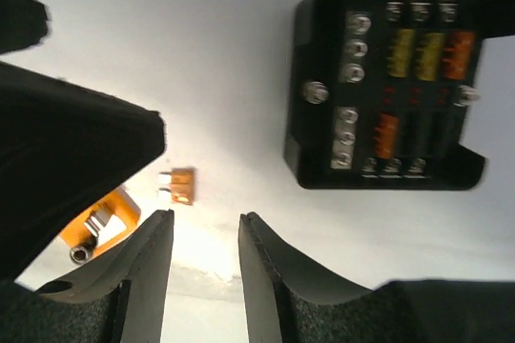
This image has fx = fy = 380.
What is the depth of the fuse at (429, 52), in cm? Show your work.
Physical size ≈ 1.9 cm
Endpoints: (424, 80), (433, 33)
Apparent size = √((433 - 424)² + (80 - 33)²) = 48 px
Distance from the camera = focal length × physical size / apparent size = 380 × 1.9 / 48 = 15.0 cm
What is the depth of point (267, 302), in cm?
8.1
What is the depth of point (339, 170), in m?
0.18
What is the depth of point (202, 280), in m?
0.23
